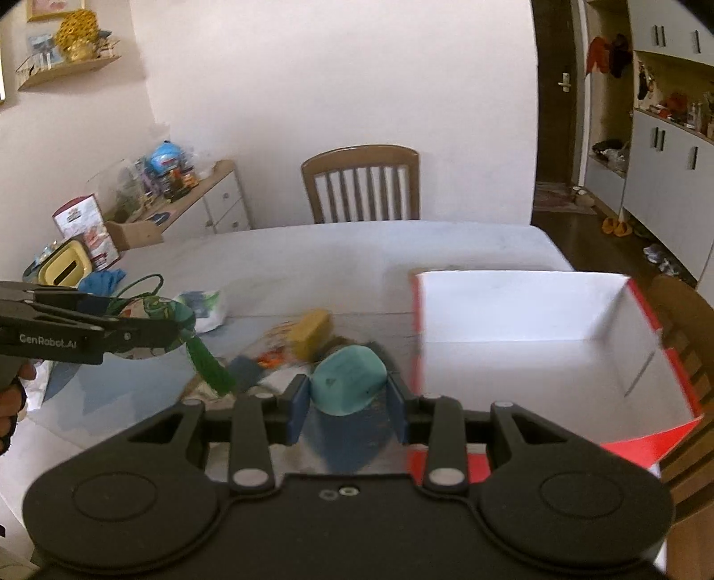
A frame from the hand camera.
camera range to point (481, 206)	132.7 centimetres
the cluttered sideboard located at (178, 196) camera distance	106.4 centimetres
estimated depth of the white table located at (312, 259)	62.7 centimetres
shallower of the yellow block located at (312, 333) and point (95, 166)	the yellow block located at (312, 333)
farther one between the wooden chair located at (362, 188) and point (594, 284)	the wooden chair located at (362, 188)
